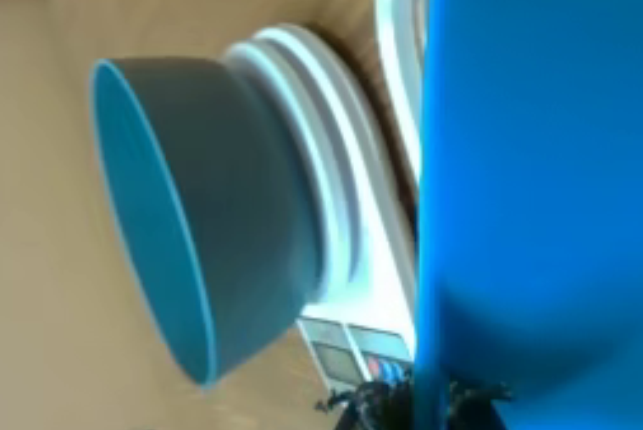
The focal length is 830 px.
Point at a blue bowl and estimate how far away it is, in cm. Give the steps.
Position in the image: (199, 151)
Endpoints: (164, 60), (261, 350)
Apparent span = √((261 − 164)² + (350 − 60)²) = 306 px
Physical span ≈ 13.9 cm
Distance = focal length × physical span / apparent span = 830 × 13.9 / 306 = 37.7 cm
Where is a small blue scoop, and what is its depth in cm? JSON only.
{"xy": [611, 176], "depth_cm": 10.2}
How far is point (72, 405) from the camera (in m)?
1.11
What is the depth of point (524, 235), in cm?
9.8
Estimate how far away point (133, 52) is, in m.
0.79
